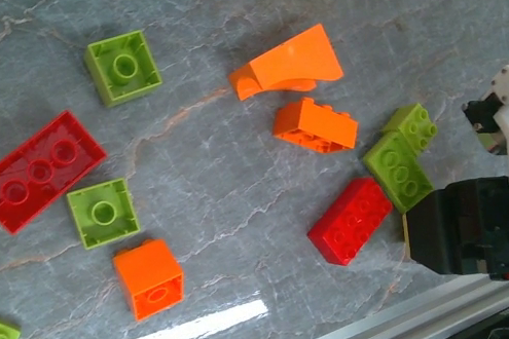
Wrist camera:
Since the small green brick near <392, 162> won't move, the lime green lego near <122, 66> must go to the right in the image to meet it.
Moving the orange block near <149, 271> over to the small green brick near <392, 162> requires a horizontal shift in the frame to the right.
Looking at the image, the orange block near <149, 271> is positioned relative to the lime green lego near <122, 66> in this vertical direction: down.
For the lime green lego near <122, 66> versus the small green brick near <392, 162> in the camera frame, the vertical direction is up.
